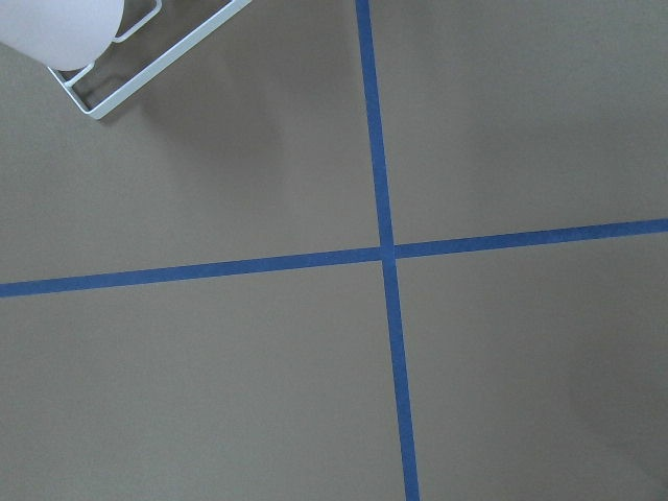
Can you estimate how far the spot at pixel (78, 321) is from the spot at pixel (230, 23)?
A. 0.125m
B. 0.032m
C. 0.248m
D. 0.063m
C.
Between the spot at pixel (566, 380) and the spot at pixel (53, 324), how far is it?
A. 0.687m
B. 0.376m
B.
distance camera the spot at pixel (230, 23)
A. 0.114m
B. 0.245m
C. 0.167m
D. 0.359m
D.
